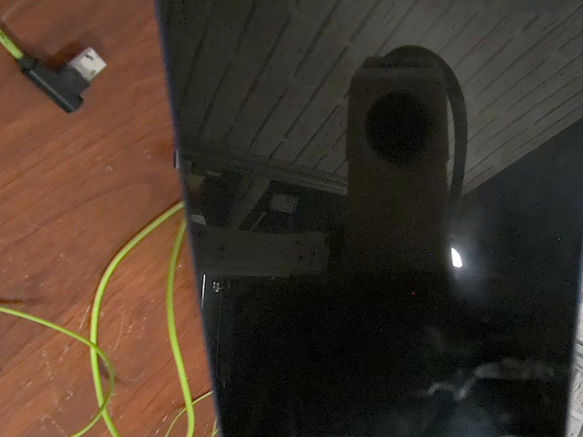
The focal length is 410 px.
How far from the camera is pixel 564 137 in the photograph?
57 mm

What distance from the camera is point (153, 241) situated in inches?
8.59

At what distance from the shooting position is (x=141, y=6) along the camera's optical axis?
18.0 cm

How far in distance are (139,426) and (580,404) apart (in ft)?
2.268

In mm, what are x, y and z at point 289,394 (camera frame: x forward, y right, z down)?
(78, 0, 31)

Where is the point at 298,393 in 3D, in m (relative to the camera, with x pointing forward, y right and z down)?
(0.077, 0.002, 0.030)

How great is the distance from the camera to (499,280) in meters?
0.064

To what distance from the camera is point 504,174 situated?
0.061 m

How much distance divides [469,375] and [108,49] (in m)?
0.169

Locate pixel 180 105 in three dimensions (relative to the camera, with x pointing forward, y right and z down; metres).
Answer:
(0.072, -0.016, -0.016)

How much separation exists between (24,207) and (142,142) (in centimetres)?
4.6

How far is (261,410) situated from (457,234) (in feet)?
0.157

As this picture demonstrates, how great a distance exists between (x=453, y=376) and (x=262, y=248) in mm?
40

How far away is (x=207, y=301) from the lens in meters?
0.079

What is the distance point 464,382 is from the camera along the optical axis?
6.8 cm

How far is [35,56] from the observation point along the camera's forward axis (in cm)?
16.6

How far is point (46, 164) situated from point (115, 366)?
10.1 centimetres

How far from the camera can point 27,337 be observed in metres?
0.196
